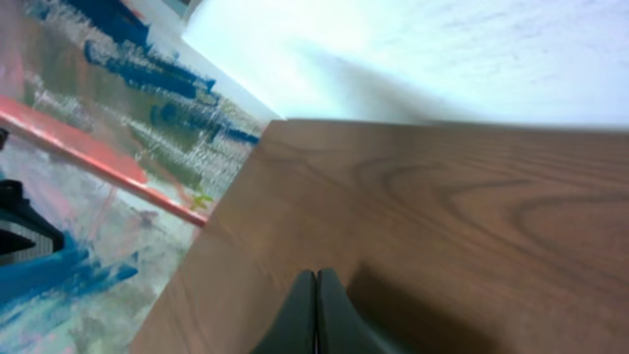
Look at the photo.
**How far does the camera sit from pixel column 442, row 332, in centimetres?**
32.7 cm

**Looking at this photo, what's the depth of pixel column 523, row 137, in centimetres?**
37.2 cm

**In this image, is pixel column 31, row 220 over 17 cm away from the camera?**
yes

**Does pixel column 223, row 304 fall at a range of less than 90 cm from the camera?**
yes

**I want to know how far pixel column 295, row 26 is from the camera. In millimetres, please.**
489 mm

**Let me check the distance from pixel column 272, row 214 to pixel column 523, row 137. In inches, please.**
19.6 in

